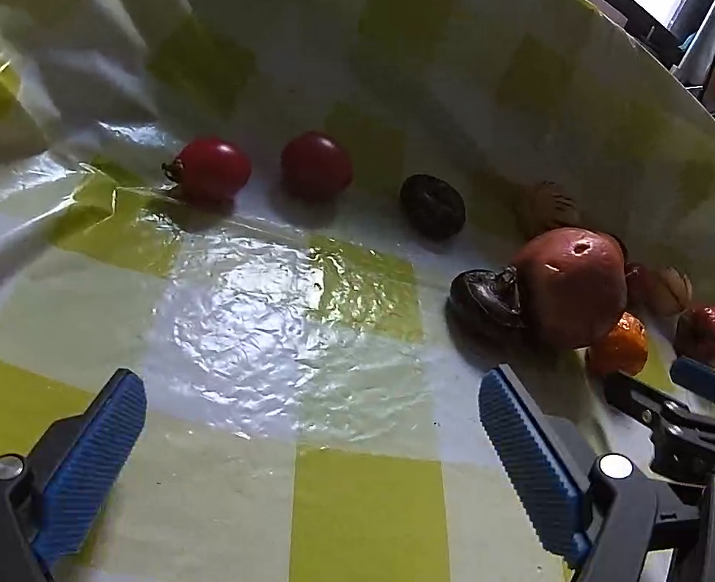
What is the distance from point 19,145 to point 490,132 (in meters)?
0.291

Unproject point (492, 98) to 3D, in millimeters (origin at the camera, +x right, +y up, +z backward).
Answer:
(99, 134, -291)

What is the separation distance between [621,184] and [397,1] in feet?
0.796

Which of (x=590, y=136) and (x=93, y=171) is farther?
(x=590, y=136)

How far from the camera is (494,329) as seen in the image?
206 mm

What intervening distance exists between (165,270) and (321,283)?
6.8 centimetres

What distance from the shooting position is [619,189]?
0.340 meters

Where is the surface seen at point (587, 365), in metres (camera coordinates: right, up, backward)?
(0.137, -0.046, -0.242)

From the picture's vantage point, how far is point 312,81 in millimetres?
257

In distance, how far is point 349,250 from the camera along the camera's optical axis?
223 mm

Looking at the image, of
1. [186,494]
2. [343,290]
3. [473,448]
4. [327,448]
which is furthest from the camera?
[343,290]

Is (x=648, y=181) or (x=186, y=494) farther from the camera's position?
(x=648, y=181)

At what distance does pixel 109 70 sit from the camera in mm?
168

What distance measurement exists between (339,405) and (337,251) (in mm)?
83

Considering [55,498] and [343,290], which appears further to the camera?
[343,290]

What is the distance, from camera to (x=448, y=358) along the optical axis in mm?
199

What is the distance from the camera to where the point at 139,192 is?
0.186 m

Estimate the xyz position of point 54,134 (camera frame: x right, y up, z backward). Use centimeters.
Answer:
(-13.1, 6.6, -15.5)

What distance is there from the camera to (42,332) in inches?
4.96

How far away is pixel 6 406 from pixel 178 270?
8.7cm

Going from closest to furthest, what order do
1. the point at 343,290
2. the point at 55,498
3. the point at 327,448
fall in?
1. the point at 55,498
2. the point at 327,448
3. the point at 343,290

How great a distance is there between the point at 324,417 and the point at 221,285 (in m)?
0.066

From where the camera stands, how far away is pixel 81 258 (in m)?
0.152
